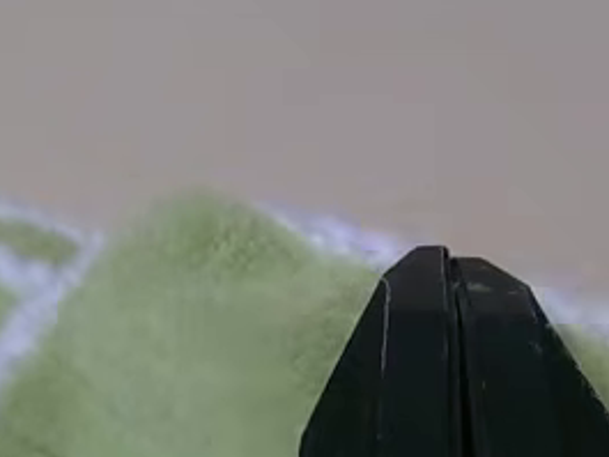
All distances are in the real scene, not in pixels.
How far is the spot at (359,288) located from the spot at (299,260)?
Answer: about 1.1 cm
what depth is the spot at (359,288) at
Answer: about 14.7 cm
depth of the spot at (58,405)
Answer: about 14.3 cm
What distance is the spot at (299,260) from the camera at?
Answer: about 15.1 cm
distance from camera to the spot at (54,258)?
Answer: about 18.8 cm
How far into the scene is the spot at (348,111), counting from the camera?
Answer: about 21.3 cm
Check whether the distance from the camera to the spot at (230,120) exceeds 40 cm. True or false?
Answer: false
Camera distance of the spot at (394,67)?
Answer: about 22.2 cm
